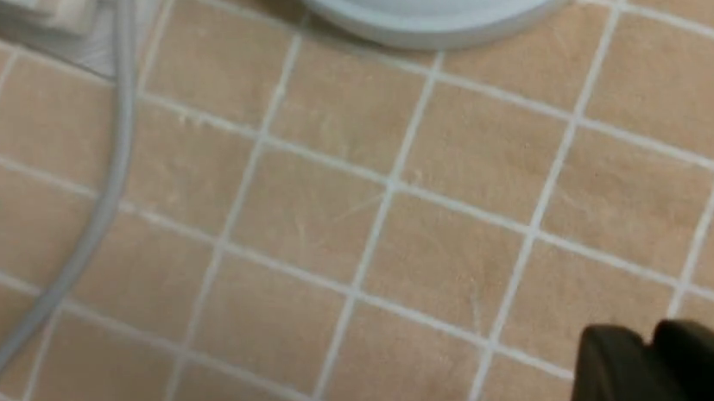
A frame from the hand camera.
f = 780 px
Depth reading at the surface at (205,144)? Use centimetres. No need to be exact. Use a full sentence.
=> The range from the camera to the surface at (205,144) is 27 cm.
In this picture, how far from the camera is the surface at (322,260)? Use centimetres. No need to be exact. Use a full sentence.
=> By my estimate, the surface at (322,260) is 26 cm from the camera.
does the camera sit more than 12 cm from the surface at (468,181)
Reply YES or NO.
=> YES
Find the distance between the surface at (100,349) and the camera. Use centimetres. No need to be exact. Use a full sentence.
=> From the viewpoint of this photo, the surface at (100,349) is 27 cm away.
